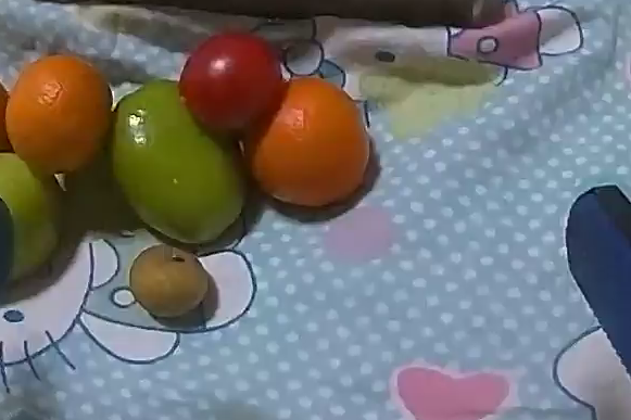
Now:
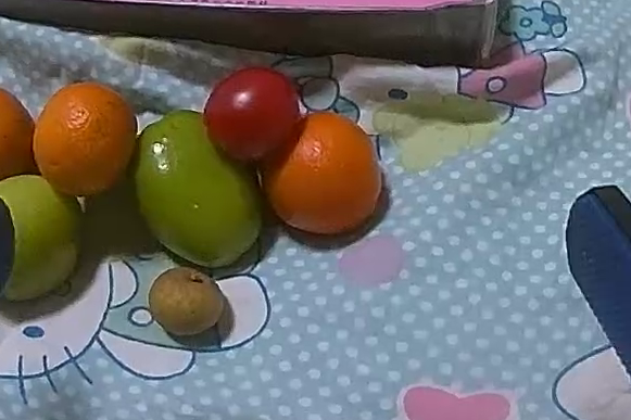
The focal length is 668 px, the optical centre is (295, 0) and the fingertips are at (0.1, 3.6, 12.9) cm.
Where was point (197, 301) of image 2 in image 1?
[179, 281]
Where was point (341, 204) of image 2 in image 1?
[327, 175]
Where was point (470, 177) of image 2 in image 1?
[463, 144]
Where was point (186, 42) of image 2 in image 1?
[163, 9]
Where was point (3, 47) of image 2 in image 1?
out of view
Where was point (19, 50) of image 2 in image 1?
out of view
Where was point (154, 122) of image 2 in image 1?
[131, 93]
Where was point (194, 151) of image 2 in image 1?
[172, 123]
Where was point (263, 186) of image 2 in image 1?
[246, 156]
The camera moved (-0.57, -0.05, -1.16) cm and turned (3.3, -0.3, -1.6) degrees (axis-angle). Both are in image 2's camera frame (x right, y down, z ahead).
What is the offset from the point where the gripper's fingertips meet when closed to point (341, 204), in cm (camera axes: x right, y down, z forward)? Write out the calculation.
Match in image 1: (327, 175)
Lens distortion: too large to triangulate
Depth by eye ~ 20.7 cm
Right of the camera ~ 1.5 cm
Down from the camera ~ 6.5 cm
From the fingertips = (right, down, depth) - fingertips = (1.5, 6.5, 20.7) - (0.1, 3.6, 12.9) = (1.4, 2.9, 7.8) cm
Between the fingers? no
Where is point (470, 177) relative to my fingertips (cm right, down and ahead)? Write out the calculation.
Match in image 1: (463, 144)
Lens distortion: too large to triangulate
Depth by eye ~ 21.4 cm
Right of the camera ~ 5.9 cm
Down from the camera ~ 6.0 cm
From the fingertips = (right, down, depth) - fingertips = (5.9, 6.0, 21.4) - (0.1, 3.6, 12.9) = (5.8, 2.4, 8.5) cm
Between the fingers? no
